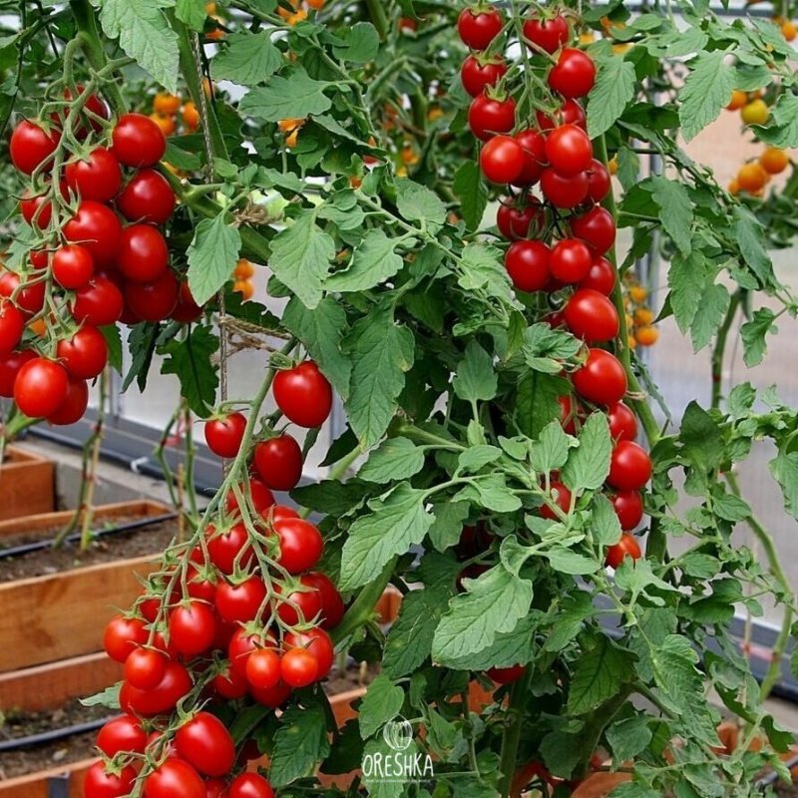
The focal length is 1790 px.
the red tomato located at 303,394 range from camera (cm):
93.0
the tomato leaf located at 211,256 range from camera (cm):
88.9
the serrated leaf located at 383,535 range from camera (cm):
89.2
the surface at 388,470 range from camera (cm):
91.9
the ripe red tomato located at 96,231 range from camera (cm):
88.6
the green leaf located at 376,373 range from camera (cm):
91.2
